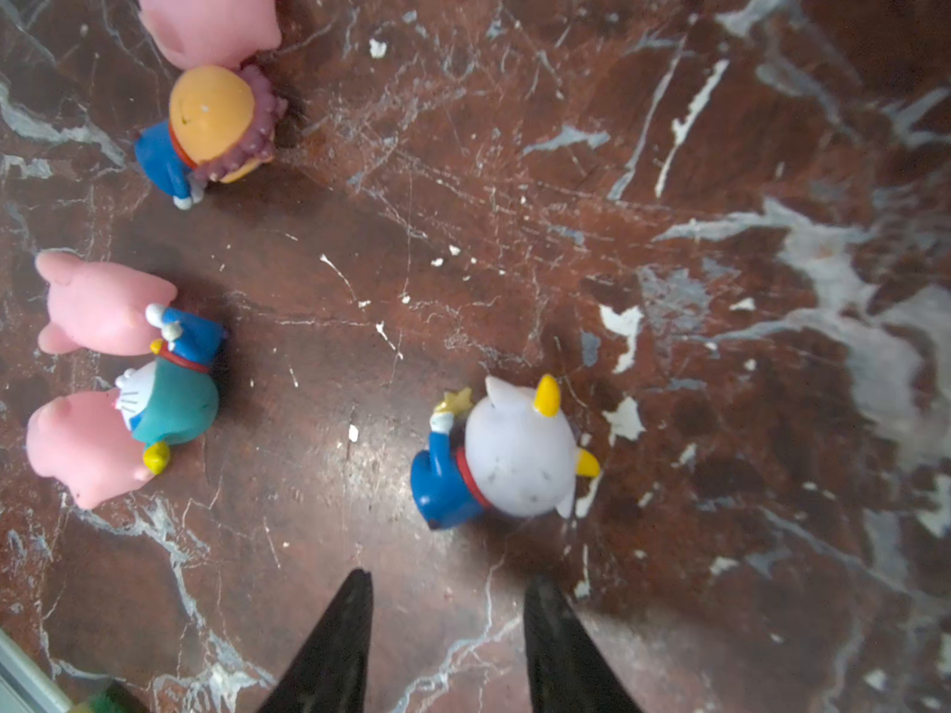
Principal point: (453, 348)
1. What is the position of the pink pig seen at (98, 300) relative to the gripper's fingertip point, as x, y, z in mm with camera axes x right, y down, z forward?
-115, -69, 42
